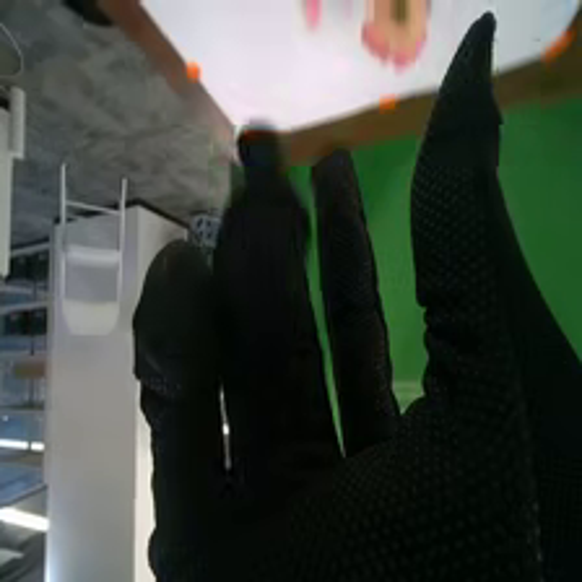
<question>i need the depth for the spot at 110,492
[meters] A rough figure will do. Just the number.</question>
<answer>2.55</answer>
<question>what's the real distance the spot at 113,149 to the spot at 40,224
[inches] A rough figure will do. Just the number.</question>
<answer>62</answer>
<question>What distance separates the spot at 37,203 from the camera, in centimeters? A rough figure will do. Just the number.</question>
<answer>257</answer>
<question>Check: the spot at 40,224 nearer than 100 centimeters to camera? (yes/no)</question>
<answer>No</answer>
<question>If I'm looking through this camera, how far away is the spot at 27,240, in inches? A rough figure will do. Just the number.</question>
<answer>122</answer>
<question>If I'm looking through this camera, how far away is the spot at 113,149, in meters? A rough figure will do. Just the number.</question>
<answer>2.01</answer>
